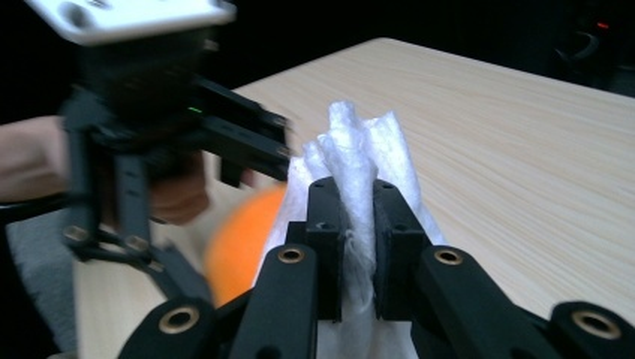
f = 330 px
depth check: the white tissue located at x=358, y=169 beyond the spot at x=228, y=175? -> Nope
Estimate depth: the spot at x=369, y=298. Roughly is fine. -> Roughly 0.08 m
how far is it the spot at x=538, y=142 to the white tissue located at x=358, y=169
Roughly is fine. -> Roughly 0.33 m
